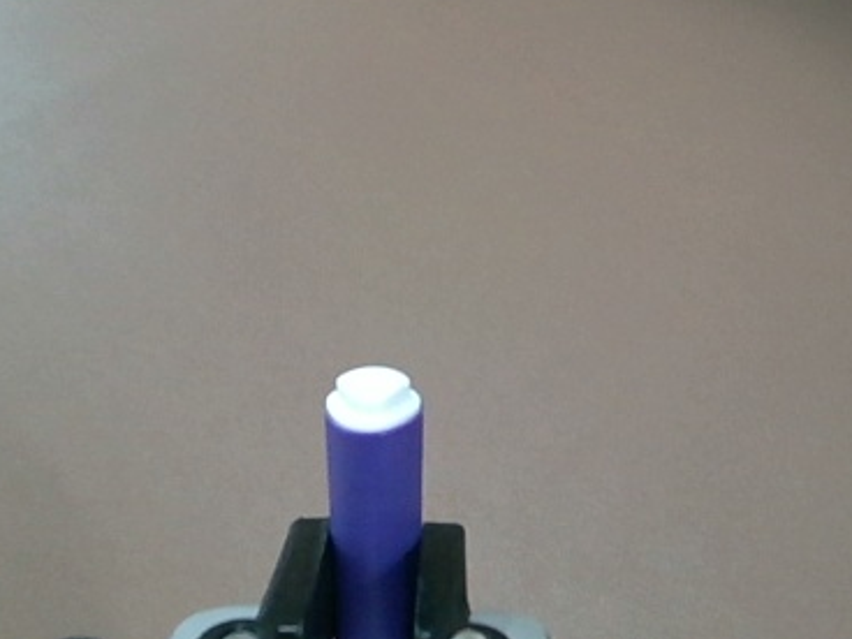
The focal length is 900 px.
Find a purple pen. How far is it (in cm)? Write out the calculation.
Position in the image: (373, 413)
Opposite edges: (339, 575), (415, 575)
Span in pixels = 415 − 339 = 76 px
Actual span ≈ 1.2 cm
Distance from the camera = focal length × actual span / span in pixels = 900 × 1.2 / 76 = 14.2 cm
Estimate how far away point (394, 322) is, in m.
0.36
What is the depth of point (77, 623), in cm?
29.0
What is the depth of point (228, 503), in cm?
31.5
